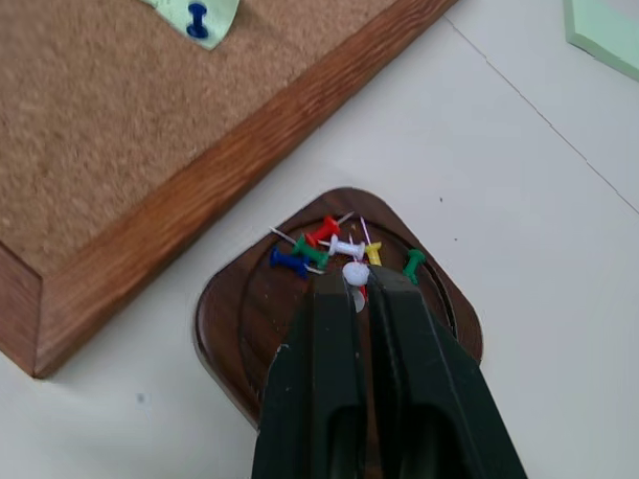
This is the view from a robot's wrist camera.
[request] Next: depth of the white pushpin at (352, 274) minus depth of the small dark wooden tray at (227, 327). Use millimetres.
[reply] -33 mm
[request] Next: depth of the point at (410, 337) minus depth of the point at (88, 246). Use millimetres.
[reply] -51 mm
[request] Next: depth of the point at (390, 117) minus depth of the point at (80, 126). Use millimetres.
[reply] 64 mm
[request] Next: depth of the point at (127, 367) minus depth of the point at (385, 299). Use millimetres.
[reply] 41 mm
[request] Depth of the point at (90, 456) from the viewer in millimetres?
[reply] 108 mm
